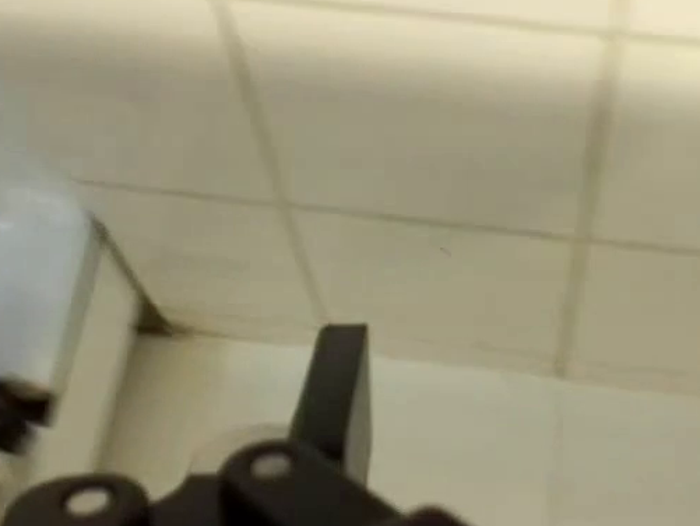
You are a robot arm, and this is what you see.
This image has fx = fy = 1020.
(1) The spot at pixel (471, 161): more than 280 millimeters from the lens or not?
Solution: yes
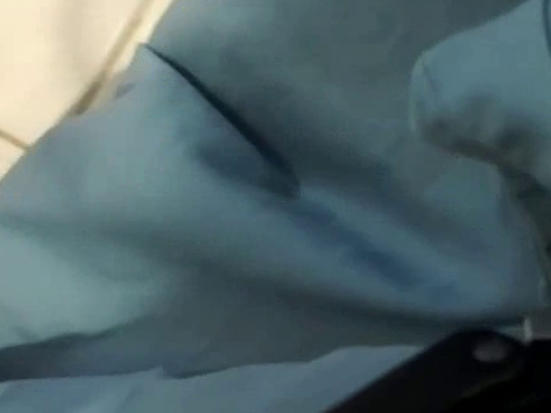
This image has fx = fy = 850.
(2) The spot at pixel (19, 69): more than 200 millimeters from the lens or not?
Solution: yes
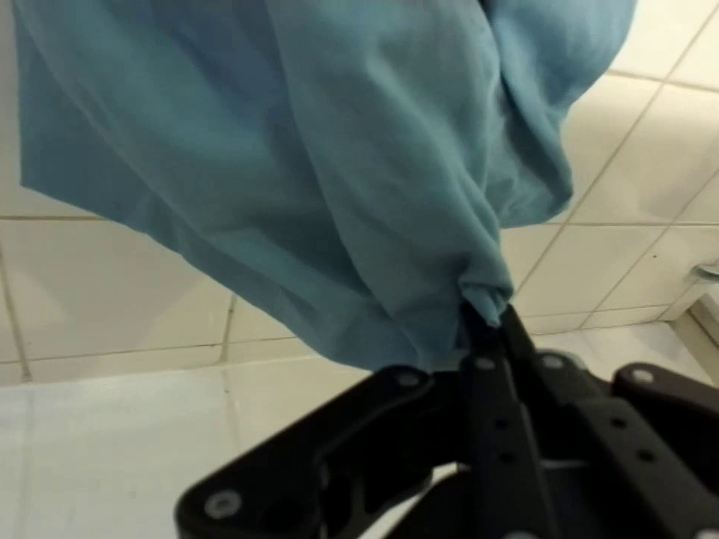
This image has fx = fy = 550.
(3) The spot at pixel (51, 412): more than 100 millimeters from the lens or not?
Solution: yes
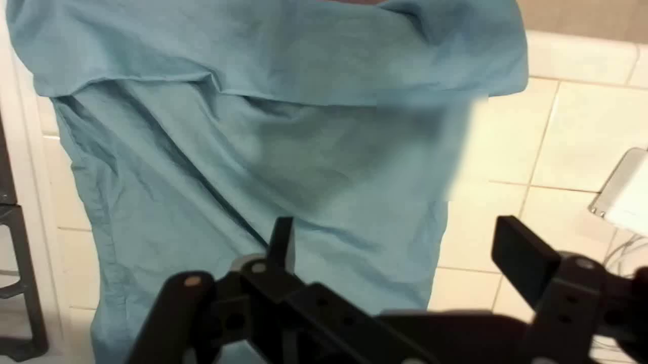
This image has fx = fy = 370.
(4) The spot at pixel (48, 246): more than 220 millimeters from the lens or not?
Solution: yes
